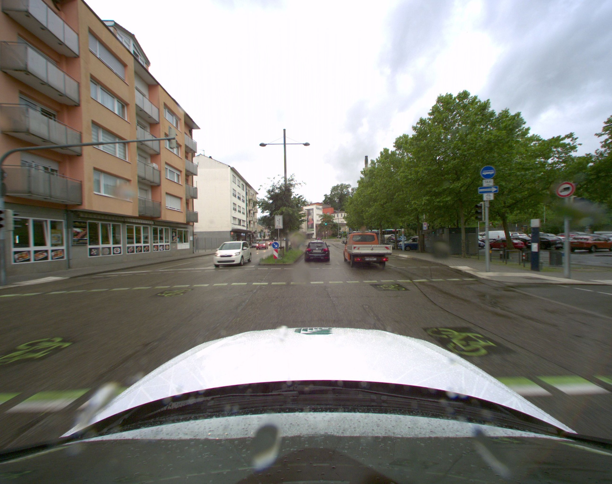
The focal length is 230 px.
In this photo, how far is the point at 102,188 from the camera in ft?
50.3

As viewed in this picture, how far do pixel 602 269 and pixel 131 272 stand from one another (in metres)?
26.2

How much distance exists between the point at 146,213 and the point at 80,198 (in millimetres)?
5820

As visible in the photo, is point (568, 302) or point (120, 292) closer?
point (568, 302)

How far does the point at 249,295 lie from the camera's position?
6558 mm

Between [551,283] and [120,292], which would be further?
[551,283]

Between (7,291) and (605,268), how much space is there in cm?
2785

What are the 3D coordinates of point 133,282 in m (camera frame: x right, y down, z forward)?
(-7.14, 1.65, 9.22)

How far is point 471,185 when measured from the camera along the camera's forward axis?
17322mm

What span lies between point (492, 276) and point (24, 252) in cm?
2207

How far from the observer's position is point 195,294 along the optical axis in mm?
6689

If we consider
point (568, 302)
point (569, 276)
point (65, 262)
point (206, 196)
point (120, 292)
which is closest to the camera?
point (568, 302)

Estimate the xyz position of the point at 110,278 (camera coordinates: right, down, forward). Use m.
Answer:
(-9.09, 1.72, 10.42)

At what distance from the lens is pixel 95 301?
6133 mm

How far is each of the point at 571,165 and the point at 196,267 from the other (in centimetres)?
3025

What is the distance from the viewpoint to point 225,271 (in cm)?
1127

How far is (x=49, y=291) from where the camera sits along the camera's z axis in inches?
315

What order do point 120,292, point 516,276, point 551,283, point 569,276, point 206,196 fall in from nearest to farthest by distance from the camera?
point 120,292, point 551,283, point 516,276, point 569,276, point 206,196

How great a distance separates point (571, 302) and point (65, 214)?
2196cm

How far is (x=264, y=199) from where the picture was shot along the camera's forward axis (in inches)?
694

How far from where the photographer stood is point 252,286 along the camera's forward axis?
7699mm

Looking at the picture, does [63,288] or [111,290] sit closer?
[111,290]

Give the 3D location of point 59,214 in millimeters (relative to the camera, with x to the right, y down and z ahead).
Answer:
(-14652, -1493, 13390)
